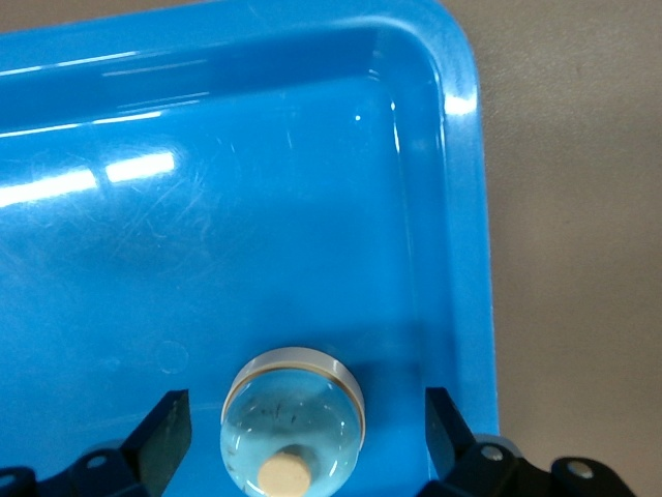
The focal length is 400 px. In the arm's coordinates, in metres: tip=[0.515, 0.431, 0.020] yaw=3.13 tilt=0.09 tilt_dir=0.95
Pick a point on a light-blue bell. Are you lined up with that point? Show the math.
Light-blue bell: pixel (294, 418)
Spot straight below the gripper: (307, 395)
Error right in the picture ≈ -0.003 m
Error up in the picture ≈ -0.002 m
Picture right, in the arm's axes = (cos(yaw), sin(yaw)) = (cos(3.13), sin(3.13)) = (-1.000, 0.012)
Picture up, in the arm's axes = (-sin(yaw), cos(yaw)) = (-0.012, -1.000)
Move = error right * picture right + error up * picture up = -0.003 * (-1.000, 0.012) + (-0.002) * (-0.012, -1.000) = (0.003, 0.002) m
Goal = tip + move = (0.515, 0.431) + (0.003, 0.002) = (0.518, 0.433) m
Distance to move = sqrt(0.003^2 + 0.002^2) = 0.004 m
Lined up (within 0.02 m)? 0.004 < 0.02, so yes
